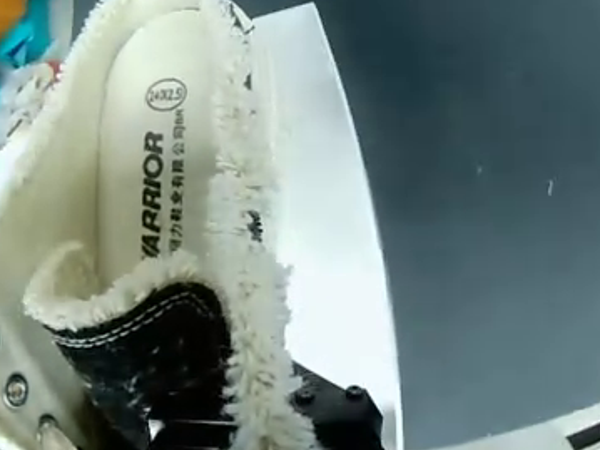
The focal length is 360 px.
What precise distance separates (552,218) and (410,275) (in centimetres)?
15.3

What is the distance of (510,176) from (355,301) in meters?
0.184

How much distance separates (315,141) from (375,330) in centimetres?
18.0

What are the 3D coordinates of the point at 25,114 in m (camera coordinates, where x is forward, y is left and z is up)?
(1.069, 1.100, 0.465)

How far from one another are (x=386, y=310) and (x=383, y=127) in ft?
0.530

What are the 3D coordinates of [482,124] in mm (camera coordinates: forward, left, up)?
(277, -164, 89)

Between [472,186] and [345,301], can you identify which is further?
[345,301]

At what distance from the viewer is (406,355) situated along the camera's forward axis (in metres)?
0.309

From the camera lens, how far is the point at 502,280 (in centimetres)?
28.6

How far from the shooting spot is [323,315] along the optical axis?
1.052 feet

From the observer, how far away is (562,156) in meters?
0.263

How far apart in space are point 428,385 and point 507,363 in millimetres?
85

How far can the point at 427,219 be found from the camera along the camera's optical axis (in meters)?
0.295

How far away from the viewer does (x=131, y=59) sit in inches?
4.29

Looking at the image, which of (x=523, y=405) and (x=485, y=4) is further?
(x=523, y=405)

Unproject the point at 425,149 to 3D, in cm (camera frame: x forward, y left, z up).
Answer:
(29.0, -11.0, 6.5)

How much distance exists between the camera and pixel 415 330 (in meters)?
0.306

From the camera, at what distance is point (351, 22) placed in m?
0.288

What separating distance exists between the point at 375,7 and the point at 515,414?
43.7 centimetres

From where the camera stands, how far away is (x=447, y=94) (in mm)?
280
